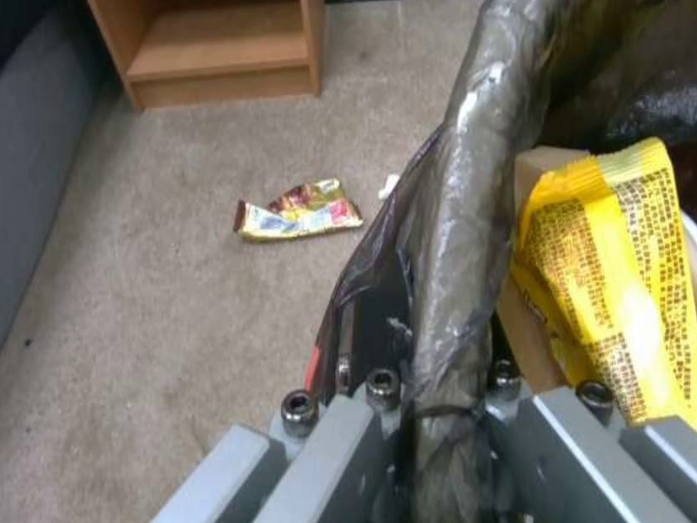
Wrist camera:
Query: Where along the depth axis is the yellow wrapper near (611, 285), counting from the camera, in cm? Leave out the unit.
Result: 14.8
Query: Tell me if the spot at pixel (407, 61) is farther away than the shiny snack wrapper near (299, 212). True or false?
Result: True.
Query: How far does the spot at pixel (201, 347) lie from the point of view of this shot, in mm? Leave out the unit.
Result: 593
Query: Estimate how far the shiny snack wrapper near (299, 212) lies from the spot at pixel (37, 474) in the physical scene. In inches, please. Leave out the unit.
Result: 17.1
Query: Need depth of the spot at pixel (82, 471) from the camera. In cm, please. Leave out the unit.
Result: 51.8
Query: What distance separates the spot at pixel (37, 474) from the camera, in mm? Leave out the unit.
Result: 521
